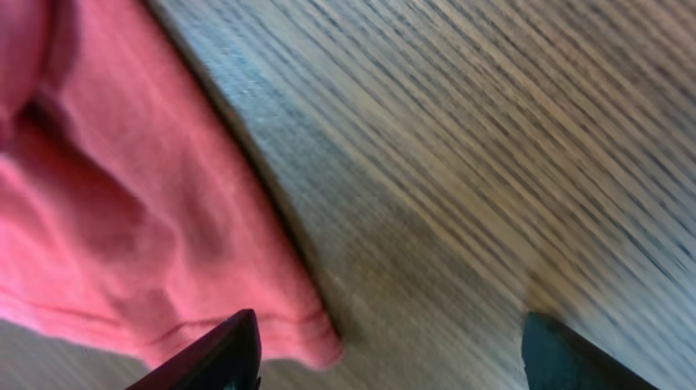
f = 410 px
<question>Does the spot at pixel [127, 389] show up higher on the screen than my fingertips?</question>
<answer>no</answer>
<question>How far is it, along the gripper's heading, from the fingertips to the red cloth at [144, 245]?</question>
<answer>3.6 cm</answer>
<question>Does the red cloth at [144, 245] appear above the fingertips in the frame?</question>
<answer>yes</answer>
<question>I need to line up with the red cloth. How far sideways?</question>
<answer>8.1 cm left</answer>
